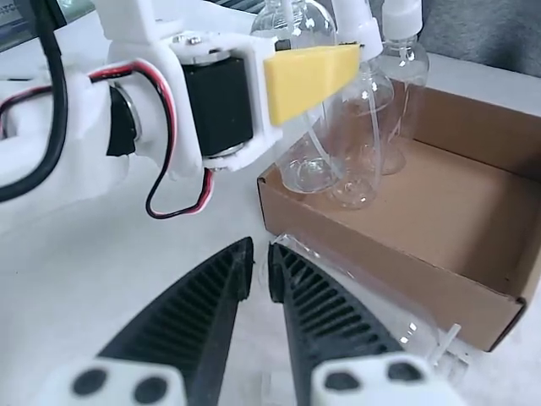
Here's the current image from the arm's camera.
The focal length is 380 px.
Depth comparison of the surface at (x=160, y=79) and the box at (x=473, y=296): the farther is the box at (x=473, y=296).
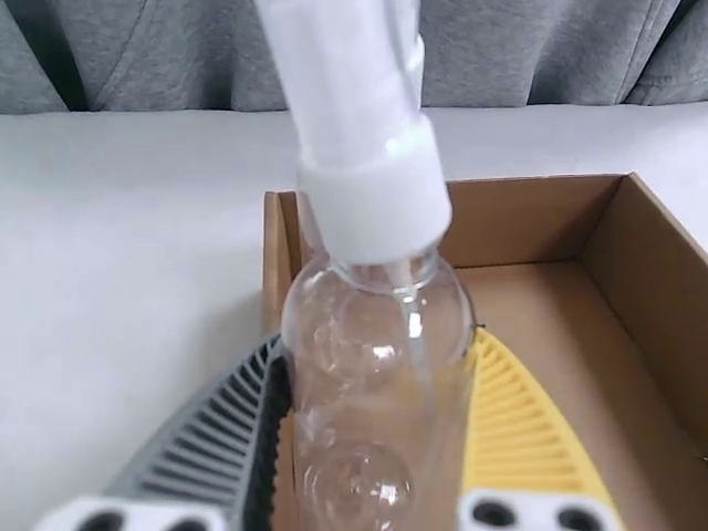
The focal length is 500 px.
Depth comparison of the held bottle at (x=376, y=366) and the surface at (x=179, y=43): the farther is the surface at (x=179, y=43).
